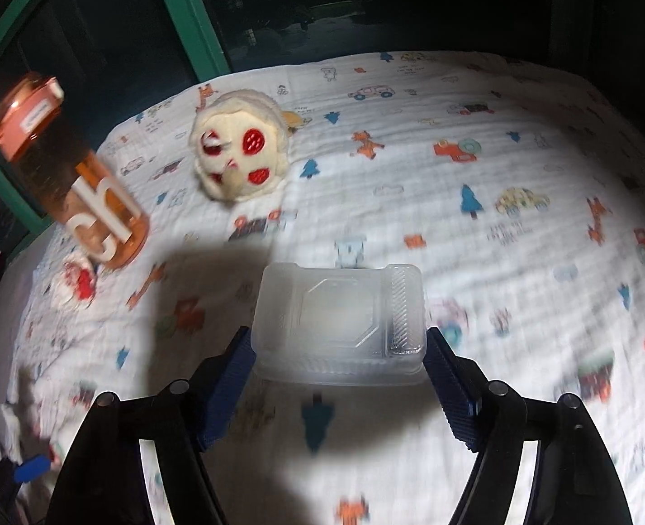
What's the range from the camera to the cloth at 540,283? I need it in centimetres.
~13 centimetres
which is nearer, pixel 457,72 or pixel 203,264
Pixel 203,264
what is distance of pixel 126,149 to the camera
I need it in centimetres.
~34 centimetres
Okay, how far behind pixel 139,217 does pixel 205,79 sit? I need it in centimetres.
~7 centimetres
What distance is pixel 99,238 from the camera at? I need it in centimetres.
~19 centimetres
